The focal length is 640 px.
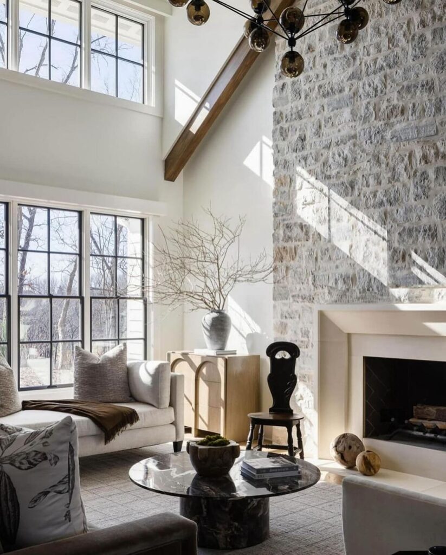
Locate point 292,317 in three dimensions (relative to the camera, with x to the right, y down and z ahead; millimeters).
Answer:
(619, 358, 5641)

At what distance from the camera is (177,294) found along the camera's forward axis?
6574 mm

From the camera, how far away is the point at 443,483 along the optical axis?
455cm

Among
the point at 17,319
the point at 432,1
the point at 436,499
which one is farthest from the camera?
the point at 17,319

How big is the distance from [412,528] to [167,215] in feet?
17.2

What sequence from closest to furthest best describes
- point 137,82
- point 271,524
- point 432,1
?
point 271,524 → point 432,1 → point 137,82

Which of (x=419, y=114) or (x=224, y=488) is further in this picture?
(x=419, y=114)

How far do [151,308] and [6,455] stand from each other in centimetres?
494

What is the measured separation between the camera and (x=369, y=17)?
5137mm

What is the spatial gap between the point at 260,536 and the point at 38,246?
3.68 meters

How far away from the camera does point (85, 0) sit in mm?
6438

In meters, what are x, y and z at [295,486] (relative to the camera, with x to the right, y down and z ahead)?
(0.36, 1.04, 3.17)

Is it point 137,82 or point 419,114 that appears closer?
point 419,114

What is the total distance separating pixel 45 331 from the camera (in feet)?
20.0

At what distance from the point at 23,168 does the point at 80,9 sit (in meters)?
1.84

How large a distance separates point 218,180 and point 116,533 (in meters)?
5.20

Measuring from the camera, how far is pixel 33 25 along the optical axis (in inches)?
240

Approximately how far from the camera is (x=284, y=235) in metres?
5.73

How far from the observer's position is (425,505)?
7.07 feet

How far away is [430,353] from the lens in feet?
15.5

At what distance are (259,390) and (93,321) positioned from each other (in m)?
1.81

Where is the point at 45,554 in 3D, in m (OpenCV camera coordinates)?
(-0.49, 0.76, 1.75)
